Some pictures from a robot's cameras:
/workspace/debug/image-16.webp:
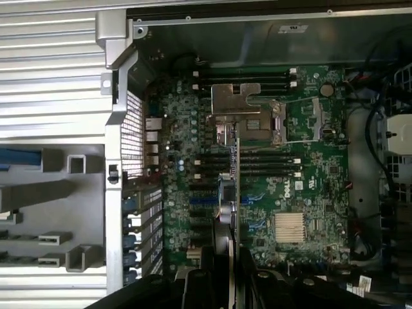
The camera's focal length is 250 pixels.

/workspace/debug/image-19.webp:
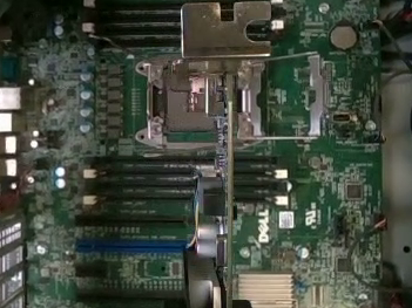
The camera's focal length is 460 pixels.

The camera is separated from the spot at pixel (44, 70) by 14.4 inches.
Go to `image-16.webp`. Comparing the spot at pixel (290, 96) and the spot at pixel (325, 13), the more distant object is the spot at pixel (290, 96).
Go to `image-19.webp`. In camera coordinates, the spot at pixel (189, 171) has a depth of 14.5 inches.
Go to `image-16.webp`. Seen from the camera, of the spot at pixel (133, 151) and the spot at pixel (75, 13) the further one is the spot at pixel (75, 13).
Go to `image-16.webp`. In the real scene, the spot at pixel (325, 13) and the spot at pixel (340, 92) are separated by 6.7 inches, point to point.
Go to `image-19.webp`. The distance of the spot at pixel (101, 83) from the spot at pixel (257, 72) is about 4.9 inches.
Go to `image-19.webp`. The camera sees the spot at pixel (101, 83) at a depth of 14.4 inches.
